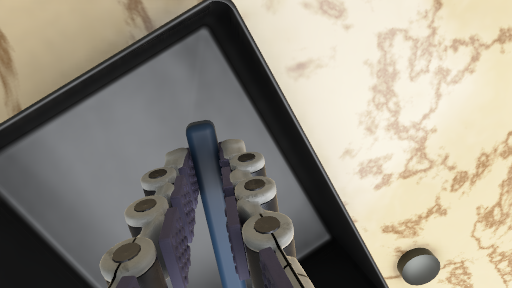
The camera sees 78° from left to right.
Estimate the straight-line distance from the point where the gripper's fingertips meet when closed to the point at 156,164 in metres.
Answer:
0.219

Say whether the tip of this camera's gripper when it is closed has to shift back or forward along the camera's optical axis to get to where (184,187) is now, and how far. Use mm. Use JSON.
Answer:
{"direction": "back", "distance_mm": 21}

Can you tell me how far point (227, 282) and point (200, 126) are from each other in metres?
0.093

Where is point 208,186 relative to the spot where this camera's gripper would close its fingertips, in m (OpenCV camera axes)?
(-0.001, 0.004, 0.009)

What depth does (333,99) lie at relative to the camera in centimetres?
36.6

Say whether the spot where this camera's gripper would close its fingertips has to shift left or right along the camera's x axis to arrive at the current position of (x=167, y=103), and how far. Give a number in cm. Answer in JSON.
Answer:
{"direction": "left", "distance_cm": 7.2}

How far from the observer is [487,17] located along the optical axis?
0.344 meters

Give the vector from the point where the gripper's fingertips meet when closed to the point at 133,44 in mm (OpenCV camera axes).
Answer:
(-52, -77, 43)

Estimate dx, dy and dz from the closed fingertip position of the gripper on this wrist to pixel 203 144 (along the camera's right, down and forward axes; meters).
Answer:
(-0.003, -0.017, 0.001)

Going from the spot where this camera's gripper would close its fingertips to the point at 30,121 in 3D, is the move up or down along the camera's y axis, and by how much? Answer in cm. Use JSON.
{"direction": "up", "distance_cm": 3.4}

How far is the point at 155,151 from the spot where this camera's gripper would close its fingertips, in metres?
0.216

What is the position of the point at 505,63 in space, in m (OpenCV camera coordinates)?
(0.288, -0.093, 0.364)

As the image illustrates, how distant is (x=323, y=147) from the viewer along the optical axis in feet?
1.271

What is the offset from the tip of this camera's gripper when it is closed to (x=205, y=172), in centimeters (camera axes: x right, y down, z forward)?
(-0.2, -0.3, 0.7)

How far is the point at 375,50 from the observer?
0.349m

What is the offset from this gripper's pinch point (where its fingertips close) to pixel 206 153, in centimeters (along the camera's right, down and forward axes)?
(-0.1, -1.3, 0.3)

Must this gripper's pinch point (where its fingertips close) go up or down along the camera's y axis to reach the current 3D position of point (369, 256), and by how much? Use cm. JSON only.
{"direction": "down", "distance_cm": 8.0}

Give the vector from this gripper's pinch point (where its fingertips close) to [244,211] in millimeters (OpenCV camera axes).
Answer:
(18, 5, -44)
